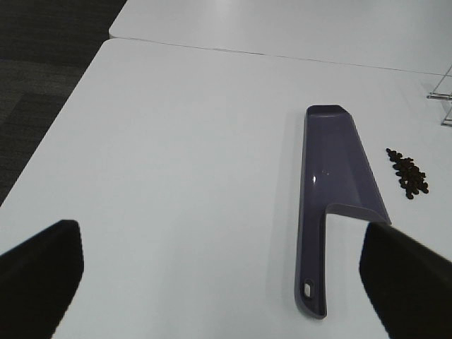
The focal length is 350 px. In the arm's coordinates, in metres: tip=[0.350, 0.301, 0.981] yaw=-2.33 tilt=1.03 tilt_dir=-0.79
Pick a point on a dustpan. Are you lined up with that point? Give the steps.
Dustpan: pixel (332, 162)
Spot straight below the gripper: below the image
Offset right in the image ~ 0.172 m
Offset up in the image ~ 0.247 m
Image right, in the arm's axes = (cos(yaw), sin(yaw)) = (cos(-2.33), sin(-2.33)) = (-0.688, -0.725)
Image up, in the arm's axes = (-sin(yaw), cos(yaw)) = (0.725, -0.688)
Move = offset right * image right + offset up * image up = 0.172 * (-0.688, -0.725) + 0.247 * (0.725, -0.688) = (0.061, -0.295) m
New position = tip + move = (0.350, 0.301) + (0.061, -0.295) = (0.411, 0.006) m
Distance to move = sqrt(0.061**2 + (-0.295)**2) = 0.301 m
Lined up (within 0.02 m)? 0.301 >= 0.02, so no
